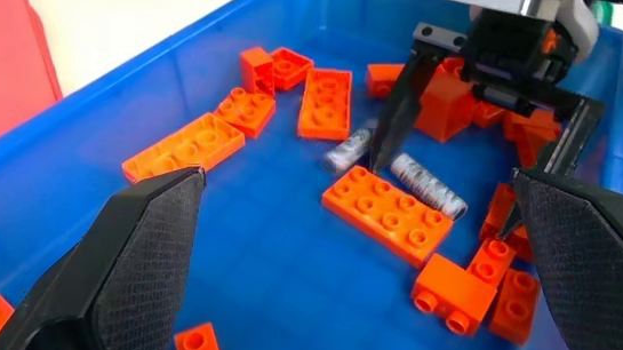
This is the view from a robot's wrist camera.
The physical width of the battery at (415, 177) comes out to 1.5 cm.
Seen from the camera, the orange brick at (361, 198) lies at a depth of 22.6 cm.
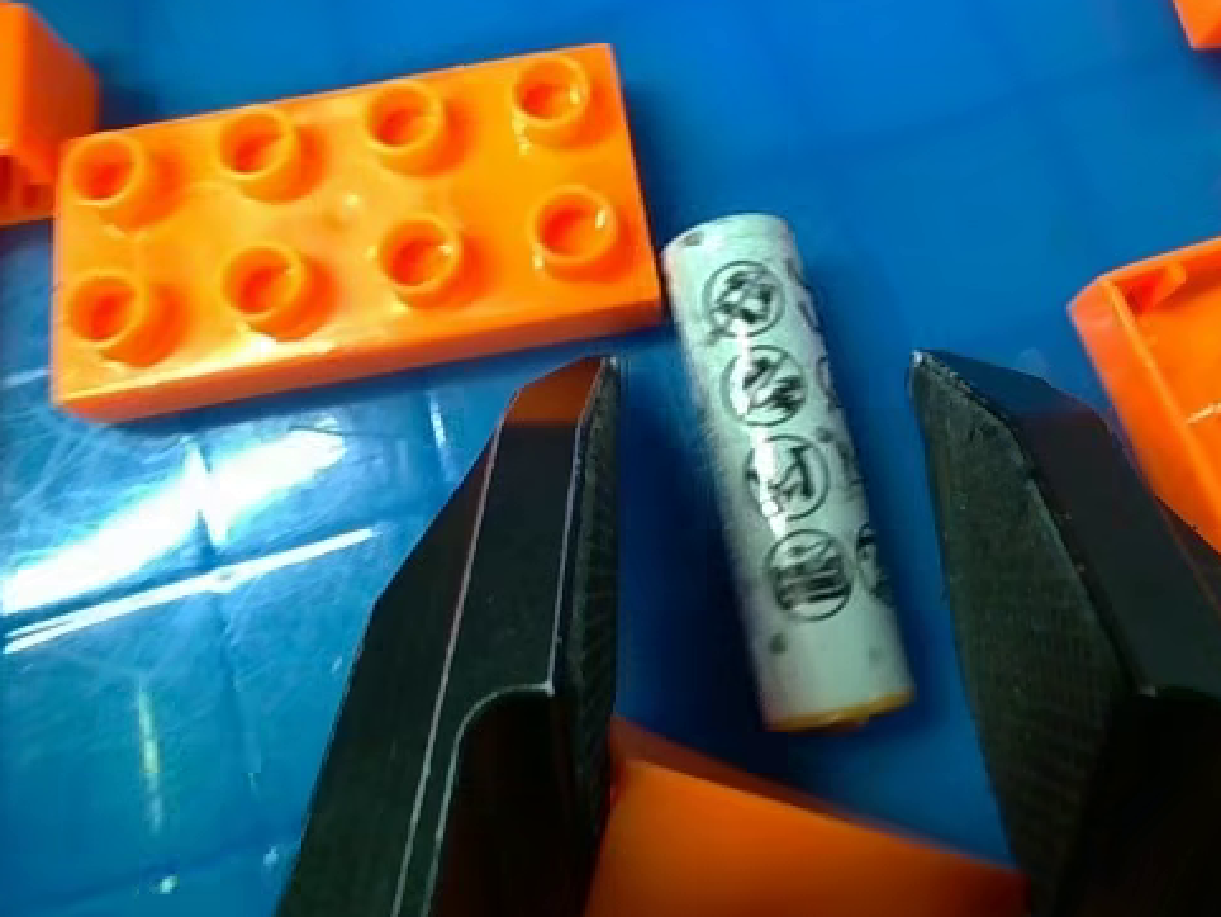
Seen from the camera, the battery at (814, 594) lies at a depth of 9.2 cm.
